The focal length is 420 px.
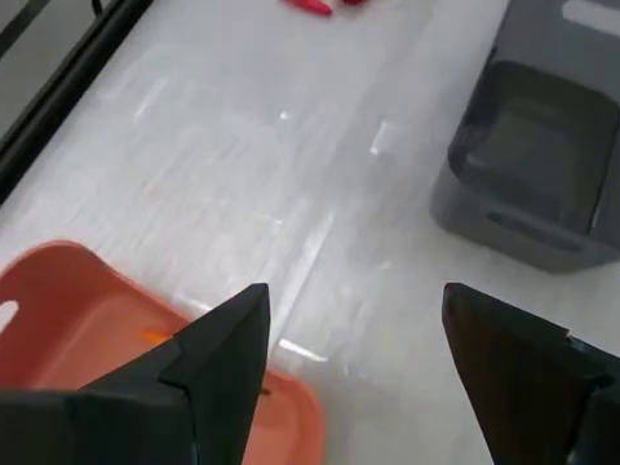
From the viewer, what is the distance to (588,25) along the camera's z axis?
1.040ft

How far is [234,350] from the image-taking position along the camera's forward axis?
0.251ft

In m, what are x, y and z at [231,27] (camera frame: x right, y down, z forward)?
(-0.073, -0.192, 0.395)

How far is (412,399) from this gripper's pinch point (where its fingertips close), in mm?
204

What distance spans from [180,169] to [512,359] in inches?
12.41

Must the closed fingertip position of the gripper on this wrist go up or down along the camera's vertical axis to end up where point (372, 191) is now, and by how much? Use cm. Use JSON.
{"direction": "up", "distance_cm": 5.3}

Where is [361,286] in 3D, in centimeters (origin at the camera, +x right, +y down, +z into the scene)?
(3.8, 4.0, 30.9)

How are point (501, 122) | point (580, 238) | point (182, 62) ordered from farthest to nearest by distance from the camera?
1. point (182, 62)
2. point (501, 122)
3. point (580, 238)

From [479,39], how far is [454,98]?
73 millimetres

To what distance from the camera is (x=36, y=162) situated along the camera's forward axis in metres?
0.35

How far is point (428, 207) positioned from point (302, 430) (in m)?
0.19

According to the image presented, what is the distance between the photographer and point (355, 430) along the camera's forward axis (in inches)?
10.87

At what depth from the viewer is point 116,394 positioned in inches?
2.22

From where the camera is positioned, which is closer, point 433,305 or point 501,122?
point 433,305

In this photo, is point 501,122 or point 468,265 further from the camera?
point 501,122

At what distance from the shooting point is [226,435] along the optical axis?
74mm

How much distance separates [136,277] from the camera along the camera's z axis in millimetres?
316

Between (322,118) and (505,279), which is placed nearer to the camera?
(505,279)

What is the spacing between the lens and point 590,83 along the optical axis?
0.35 metres

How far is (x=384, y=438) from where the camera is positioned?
0.899 feet

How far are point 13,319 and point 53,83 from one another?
21.2 cm

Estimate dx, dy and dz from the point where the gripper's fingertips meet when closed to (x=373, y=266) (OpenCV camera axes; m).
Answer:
(0.036, 0.005, 0.205)

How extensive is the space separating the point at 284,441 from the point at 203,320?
22.3 centimetres

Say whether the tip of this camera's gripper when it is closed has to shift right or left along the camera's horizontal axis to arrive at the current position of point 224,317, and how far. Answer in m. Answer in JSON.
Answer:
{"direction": "left", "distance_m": 0.030}

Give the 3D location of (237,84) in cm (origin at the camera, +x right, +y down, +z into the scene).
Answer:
(-6.4, -13.1, 37.3)

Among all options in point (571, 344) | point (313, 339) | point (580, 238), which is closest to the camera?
point (571, 344)

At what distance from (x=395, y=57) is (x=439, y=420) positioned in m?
0.30
